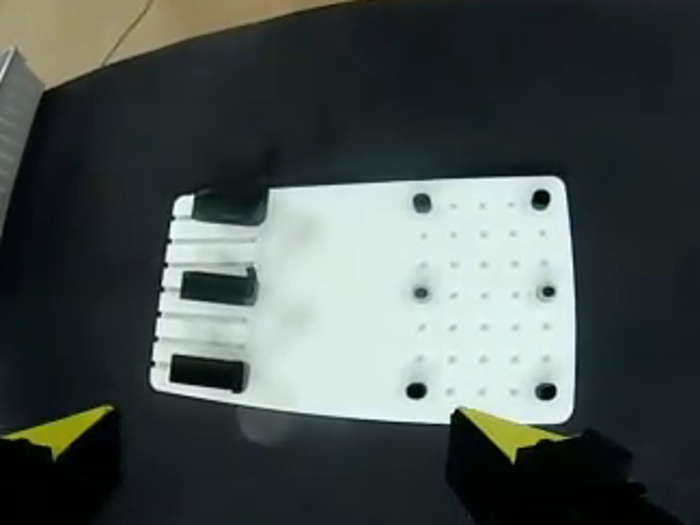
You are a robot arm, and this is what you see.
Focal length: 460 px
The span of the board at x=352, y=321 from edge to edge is 6.2 in.
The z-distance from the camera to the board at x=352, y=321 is 11.5 in.
